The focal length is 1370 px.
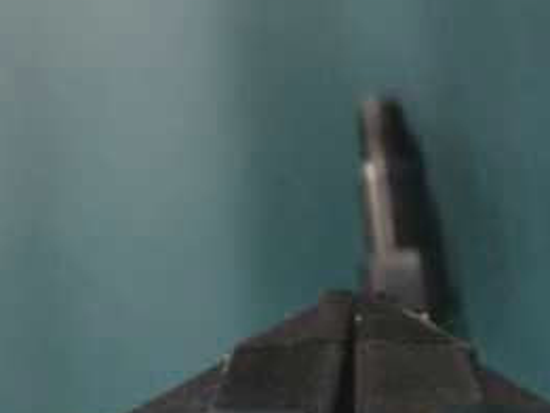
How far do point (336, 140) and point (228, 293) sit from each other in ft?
0.147

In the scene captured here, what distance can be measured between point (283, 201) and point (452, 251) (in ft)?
0.138

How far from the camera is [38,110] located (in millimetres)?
343

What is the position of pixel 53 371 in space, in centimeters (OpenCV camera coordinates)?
(-5.2, 3.9, 32.7)

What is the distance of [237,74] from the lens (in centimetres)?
33.7

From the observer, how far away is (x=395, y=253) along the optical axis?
1.041 feet

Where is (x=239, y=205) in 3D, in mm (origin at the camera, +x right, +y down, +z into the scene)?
(-8, 0, 329)

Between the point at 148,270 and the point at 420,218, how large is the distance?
0.216 feet

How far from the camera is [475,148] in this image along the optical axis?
323mm

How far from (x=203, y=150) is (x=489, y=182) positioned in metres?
0.069

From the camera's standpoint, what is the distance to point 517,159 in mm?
321

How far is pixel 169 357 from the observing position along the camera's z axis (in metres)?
0.323

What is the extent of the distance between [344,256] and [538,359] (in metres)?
0.051

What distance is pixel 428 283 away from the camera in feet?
1.036

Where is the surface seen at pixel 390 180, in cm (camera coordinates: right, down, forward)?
(2.7, -0.6, 32.3)

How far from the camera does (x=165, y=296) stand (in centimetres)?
32.6

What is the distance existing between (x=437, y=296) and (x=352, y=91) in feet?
0.177

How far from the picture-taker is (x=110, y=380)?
1.063 feet
